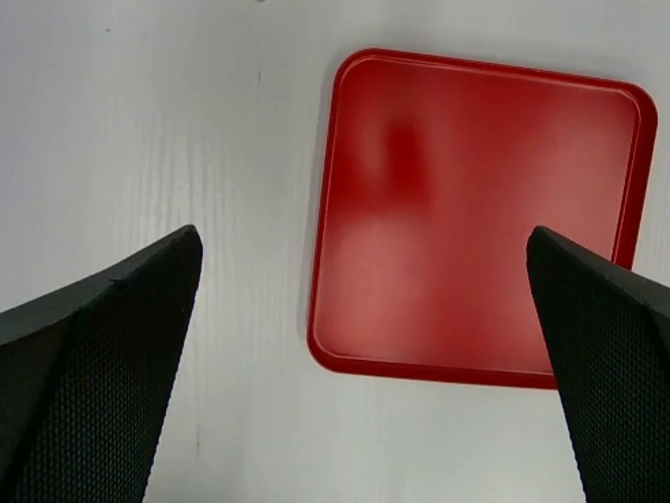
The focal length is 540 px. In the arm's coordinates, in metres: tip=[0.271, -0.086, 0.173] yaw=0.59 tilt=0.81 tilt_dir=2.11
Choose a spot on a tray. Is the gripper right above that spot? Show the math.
Tray: pixel (454, 156)
Spot straight below the gripper: (350, 193)
Error right in the image ≈ 0.060 m
Error up in the image ≈ 0.021 m
Image right, in the arm's axes = (cos(yaw), sin(yaw)) = (cos(0.59), sin(0.59)) = (0.831, 0.556)
Image up, in the arm's axes = (-sin(yaw), cos(yaw)) = (-0.556, 0.831)
Move = error right × image right + error up × image up = 0.060 × (0.831, 0.556) + 0.021 × (-0.556, 0.831) = (0.038, 0.051) m
New position = tip + move = (0.271, -0.086) + (0.038, 0.051) = (0.309, -0.035) m
Length of the move = √(0.038² + 0.051²) = 0.064 m
Lined up (within 0.02 m)? 0.064 ≥ 0.02, so no
